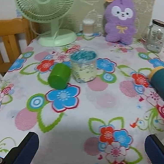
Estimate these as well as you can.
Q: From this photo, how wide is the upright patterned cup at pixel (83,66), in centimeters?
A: 6.1 centimeters
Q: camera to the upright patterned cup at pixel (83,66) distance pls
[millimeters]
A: 308 millimeters
